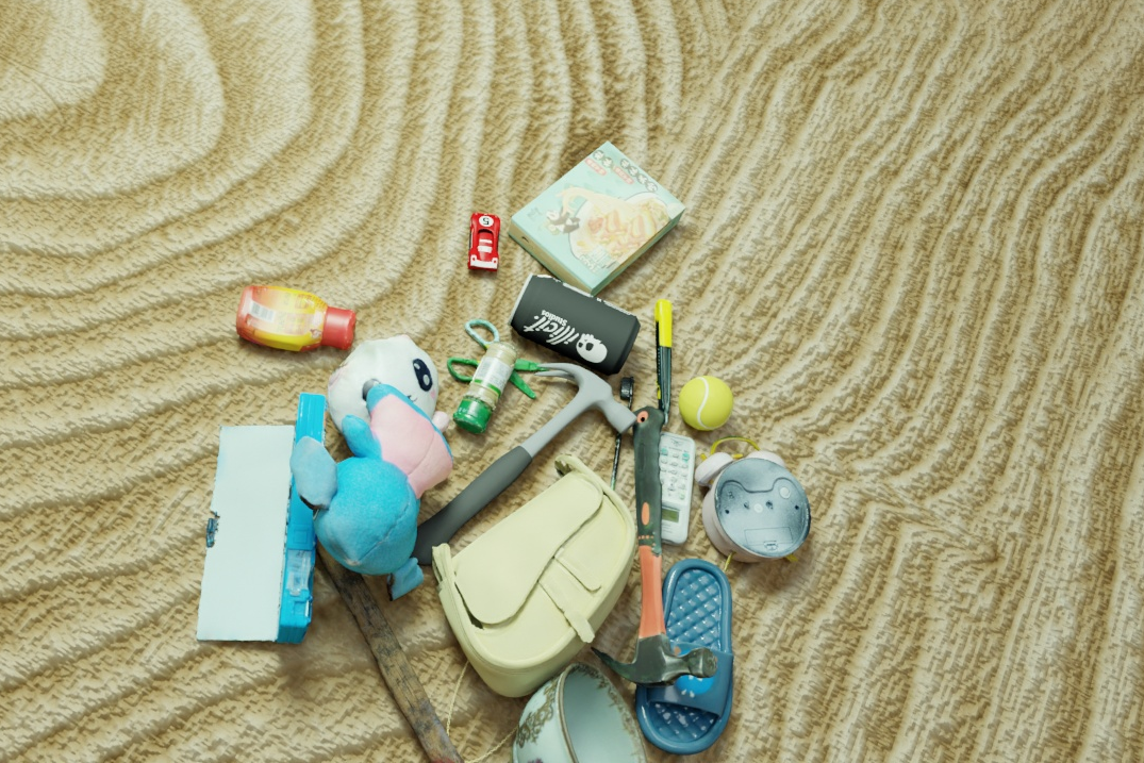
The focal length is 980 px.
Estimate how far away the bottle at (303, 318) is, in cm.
113.8
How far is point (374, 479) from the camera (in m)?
0.935
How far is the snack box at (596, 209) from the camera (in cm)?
126.9
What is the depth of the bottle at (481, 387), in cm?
113.8
